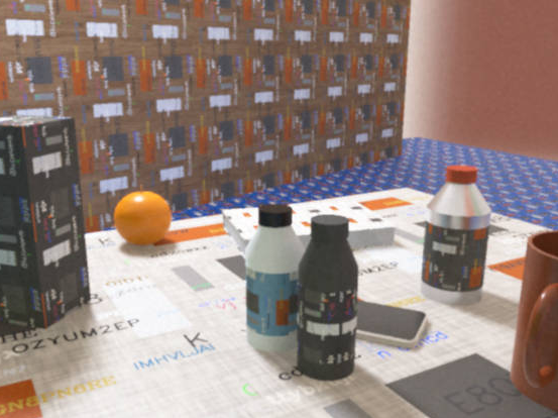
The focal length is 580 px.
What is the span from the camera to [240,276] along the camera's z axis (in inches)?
26.47

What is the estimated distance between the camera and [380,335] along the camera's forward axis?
20.32 inches

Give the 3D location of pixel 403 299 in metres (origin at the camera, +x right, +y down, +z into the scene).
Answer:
(0.130, 0.095, 0.612)

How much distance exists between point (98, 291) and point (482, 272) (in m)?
0.408

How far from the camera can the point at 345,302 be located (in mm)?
444

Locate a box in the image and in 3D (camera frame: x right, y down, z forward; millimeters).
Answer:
[26,217], at (-224, 8, 512)

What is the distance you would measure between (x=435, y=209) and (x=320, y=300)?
0.207m

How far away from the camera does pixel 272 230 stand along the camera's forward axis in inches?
19.11

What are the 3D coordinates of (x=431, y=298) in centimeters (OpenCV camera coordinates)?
(15.9, 9.4, 60.9)

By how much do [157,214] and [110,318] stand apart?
0.699ft

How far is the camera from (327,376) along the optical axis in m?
0.457

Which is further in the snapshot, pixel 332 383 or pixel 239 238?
pixel 239 238

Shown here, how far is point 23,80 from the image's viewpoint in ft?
8.788

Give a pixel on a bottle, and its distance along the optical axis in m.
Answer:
(272, 281), 0.485 m

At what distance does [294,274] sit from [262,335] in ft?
0.203

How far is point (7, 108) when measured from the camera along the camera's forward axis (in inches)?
104.14

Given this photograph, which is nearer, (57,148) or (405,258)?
(57,148)

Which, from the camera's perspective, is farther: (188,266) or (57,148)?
(188,266)

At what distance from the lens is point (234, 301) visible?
60.4cm
